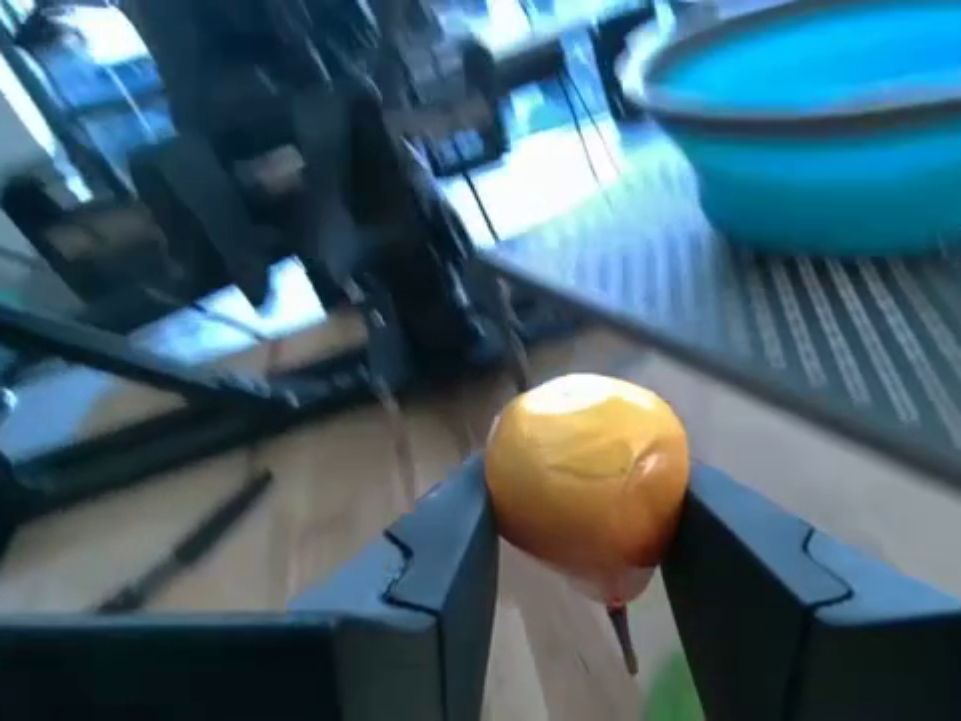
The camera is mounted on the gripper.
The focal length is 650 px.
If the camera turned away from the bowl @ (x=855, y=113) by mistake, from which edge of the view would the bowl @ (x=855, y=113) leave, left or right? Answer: Right.
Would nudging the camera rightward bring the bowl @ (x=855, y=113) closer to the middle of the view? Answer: Yes.
